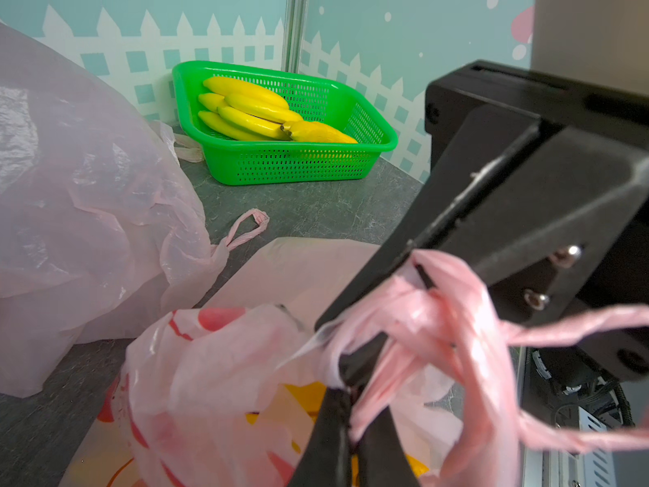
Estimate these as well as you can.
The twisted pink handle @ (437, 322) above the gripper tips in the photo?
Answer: yes
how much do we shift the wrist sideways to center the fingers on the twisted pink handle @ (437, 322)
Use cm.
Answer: 1.8 cm right
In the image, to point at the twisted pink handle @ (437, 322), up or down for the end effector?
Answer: up
